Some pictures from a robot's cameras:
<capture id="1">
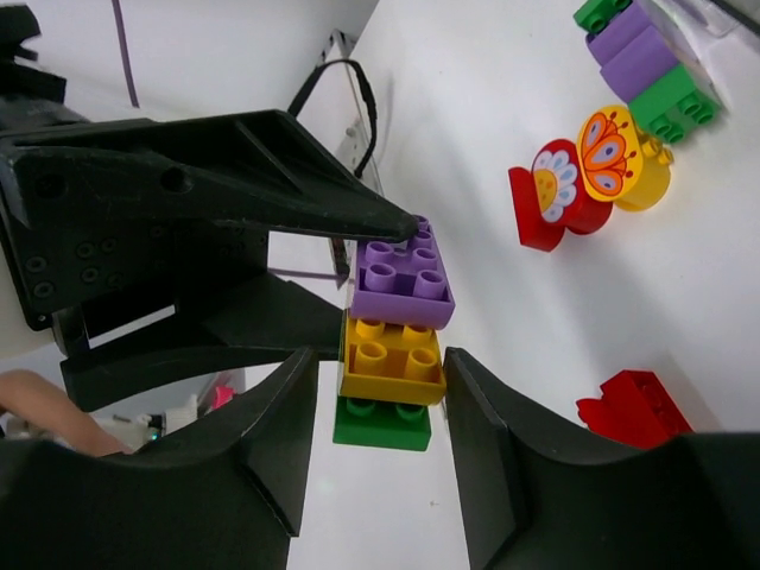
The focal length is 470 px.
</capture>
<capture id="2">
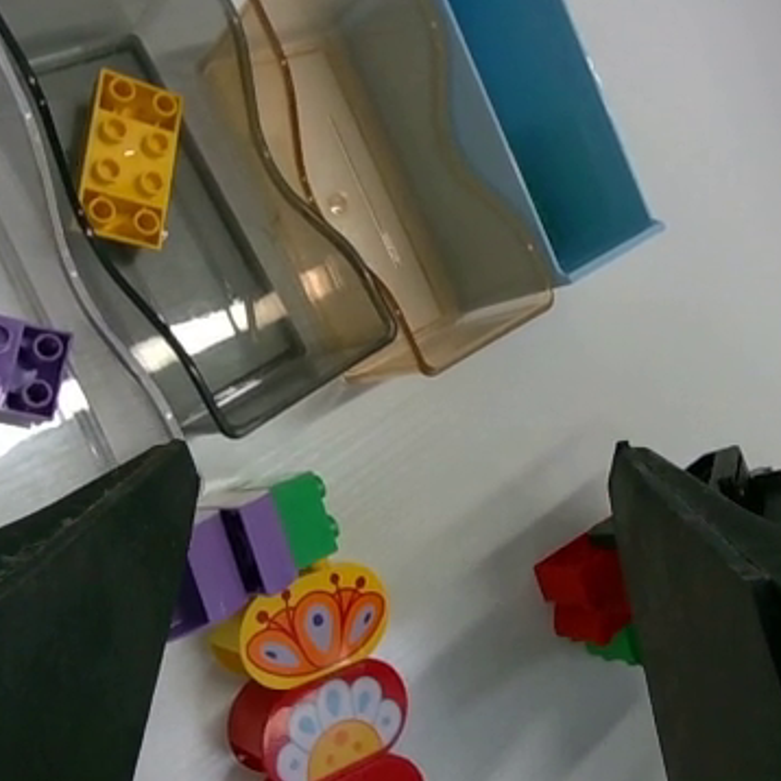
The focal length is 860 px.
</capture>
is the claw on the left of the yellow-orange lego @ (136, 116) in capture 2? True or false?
false
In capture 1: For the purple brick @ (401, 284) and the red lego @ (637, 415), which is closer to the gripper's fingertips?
purple brick
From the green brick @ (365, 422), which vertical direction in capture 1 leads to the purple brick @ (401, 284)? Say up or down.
up
